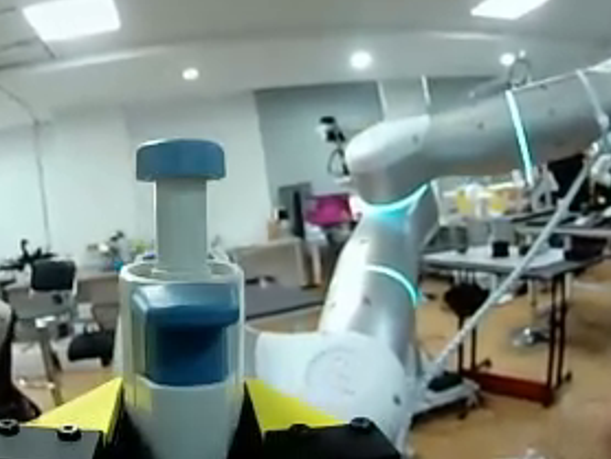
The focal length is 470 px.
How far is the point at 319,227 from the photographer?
523.3 cm

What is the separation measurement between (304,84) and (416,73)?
61.15 inches

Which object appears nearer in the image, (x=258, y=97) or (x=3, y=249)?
(x=3, y=249)

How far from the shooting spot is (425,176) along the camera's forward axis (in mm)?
601

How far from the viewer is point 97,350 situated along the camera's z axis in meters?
2.30

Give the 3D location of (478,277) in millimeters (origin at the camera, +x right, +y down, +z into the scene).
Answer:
(1758, 483, 4469)

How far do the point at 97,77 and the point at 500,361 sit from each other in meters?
4.07

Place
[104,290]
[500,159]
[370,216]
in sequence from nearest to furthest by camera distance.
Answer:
[500,159] < [370,216] < [104,290]

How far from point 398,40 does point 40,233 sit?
4.38 metres

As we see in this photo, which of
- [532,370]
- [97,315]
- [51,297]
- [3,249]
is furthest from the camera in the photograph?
[3,249]

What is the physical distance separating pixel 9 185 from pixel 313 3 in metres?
3.80

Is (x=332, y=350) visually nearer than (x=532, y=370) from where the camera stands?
Yes

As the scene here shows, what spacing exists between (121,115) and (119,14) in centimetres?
222.1

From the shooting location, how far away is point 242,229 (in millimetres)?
5419

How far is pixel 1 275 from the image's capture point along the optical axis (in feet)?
12.03

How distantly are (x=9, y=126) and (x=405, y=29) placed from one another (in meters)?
4.46

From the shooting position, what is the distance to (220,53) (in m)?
3.96

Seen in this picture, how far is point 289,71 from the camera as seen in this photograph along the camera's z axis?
4.95 metres

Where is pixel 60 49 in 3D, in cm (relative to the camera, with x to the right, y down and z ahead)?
(-190.4, -147.2, 316.8)

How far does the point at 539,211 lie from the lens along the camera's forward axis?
14.037 ft

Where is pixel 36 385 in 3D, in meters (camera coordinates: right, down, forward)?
(-1.846, 1.159, 2.791)

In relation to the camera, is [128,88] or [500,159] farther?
[128,88]

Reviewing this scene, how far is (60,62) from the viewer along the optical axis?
3.26m
